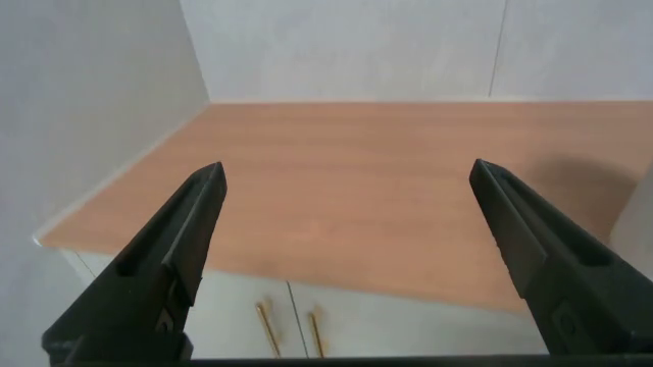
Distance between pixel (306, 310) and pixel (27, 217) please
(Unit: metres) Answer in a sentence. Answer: In the real scene, pixel (306, 310) and pixel (27, 217) are separated by 0.457 m, point to point.
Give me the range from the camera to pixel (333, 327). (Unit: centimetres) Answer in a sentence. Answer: Seen from the camera, pixel (333, 327) lies at a depth of 46.3 cm.
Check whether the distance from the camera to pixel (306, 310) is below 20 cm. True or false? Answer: False
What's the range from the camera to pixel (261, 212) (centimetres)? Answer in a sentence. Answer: The depth of pixel (261, 212) is 48.7 cm.
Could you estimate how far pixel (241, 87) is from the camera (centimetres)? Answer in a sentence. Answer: From where the picture was taken, pixel (241, 87) is about 89.7 cm away.
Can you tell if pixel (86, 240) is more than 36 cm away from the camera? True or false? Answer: True
